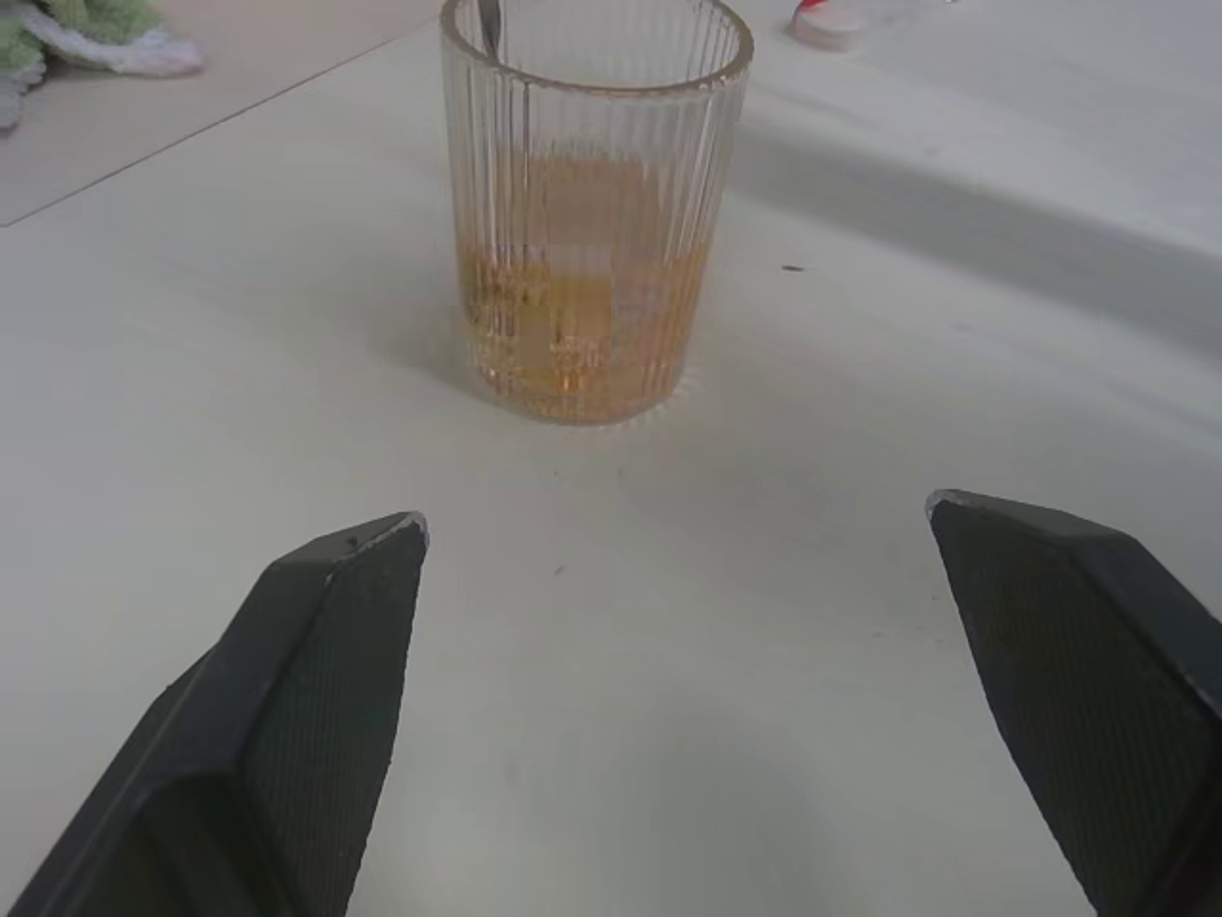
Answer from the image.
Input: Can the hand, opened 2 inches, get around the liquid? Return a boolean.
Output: False
